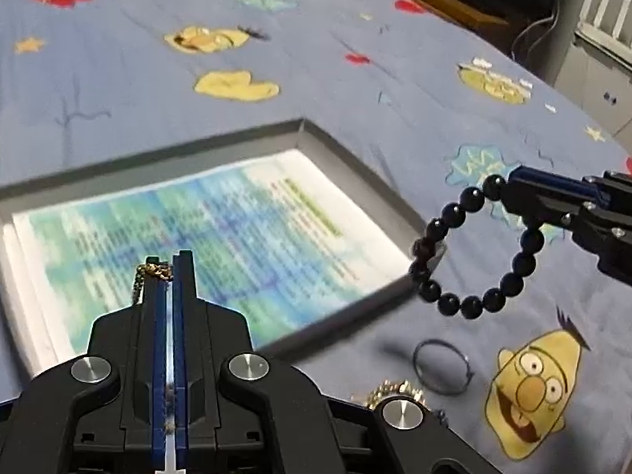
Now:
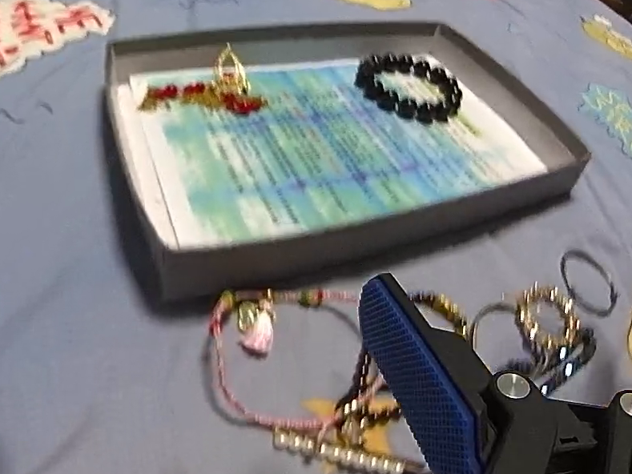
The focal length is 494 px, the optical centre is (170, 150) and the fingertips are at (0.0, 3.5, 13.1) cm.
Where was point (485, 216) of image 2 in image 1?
[341, 324]
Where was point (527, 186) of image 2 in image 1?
[382, 292]
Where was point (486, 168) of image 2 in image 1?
[344, 270]
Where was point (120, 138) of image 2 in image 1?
[7, 287]
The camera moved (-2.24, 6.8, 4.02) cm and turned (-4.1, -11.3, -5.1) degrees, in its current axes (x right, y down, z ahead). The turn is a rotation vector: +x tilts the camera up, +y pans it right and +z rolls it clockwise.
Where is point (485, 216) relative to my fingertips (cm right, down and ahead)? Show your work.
Same point in image 1: (341, 324)
Lens distortion: too large to triangulate
Depth by eye ≈ 23.4 cm
Right of the camera ≈ 17.6 cm
Down from the camera ≈ 3.7 cm
Offset = (right, down, depth) - fingertips = (17.6, 3.7, 23.4) - (0.0, 3.5, 13.1) = (17.6, 0.2, 10.3) cm
Between the fingers? no
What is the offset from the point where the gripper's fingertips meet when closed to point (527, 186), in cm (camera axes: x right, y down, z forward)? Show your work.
Same point in image 1: (382, 292)
Lens distortion: too large to triangulate
Depth by eye ≈ 22.8 cm
Right of the camera ≈ 20.4 cm
Down from the camera ≈ 2.0 cm
Offset = (right, down, depth) - fingertips = (20.4, 2.0, 22.8) - (0.0, 3.5, 13.1) = (20.4, -1.5, 9.7) cm
Between the fingers? no
